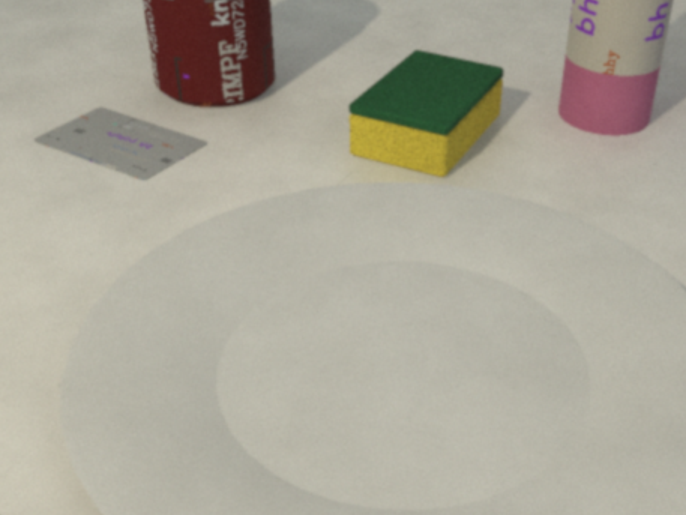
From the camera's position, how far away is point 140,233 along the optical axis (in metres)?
0.483

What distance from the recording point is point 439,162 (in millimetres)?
522

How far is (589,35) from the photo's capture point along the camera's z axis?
54.6cm

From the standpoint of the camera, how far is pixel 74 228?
487 mm

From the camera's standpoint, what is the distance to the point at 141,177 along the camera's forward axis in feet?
1.733

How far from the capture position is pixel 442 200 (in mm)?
480

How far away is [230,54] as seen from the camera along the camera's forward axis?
22.88 inches

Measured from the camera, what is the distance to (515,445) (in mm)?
348

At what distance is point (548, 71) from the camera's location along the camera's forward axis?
25.76 inches
